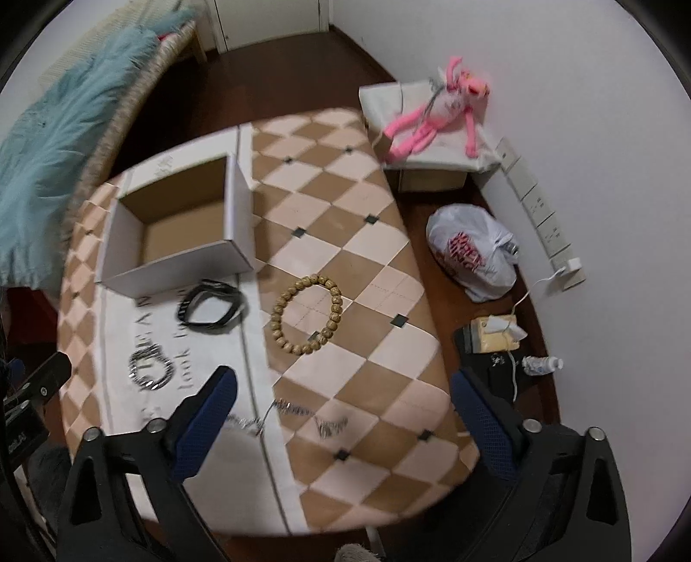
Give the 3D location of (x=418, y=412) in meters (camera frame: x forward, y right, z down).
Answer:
(0.237, 0.074, 0.116)

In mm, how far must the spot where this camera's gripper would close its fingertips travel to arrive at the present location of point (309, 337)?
135

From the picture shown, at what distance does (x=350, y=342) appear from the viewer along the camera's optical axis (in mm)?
258

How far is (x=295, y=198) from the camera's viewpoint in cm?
30.8

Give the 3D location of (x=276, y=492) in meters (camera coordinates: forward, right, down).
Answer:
(0.210, -0.069, 0.201)

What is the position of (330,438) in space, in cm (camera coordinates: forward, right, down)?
(23.0, -1.3, 13.9)

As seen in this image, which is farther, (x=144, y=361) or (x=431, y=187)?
(x=431, y=187)

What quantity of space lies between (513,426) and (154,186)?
38.9 centimetres

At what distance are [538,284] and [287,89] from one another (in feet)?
4.62

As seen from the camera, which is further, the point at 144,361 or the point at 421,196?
the point at 421,196

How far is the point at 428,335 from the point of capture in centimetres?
26.0

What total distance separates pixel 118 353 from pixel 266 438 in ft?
0.73

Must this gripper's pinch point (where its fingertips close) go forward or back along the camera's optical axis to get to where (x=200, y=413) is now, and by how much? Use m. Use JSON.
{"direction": "back", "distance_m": 0.054}

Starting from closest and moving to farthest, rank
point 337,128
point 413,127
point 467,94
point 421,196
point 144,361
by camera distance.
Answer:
point 144,361, point 337,128, point 467,94, point 413,127, point 421,196

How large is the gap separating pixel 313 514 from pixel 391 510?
0.08m

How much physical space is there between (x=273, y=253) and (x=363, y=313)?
0.388 ft

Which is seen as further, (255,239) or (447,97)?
(447,97)

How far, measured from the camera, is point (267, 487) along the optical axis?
8.32 inches

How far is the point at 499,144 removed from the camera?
22.99 inches

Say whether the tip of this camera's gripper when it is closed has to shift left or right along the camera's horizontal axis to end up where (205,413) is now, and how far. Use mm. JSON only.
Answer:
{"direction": "left", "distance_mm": 50}

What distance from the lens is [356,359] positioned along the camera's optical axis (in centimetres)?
25.4

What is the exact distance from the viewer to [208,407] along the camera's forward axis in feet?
0.27

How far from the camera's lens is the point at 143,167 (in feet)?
1.11

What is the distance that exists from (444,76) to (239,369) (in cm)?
98.6

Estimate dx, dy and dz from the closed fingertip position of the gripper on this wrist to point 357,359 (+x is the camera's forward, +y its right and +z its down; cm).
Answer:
(12.4, 1.2, 2.7)

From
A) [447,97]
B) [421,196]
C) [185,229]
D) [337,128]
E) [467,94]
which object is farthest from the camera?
[421,196]

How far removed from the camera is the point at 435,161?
2.127 feet
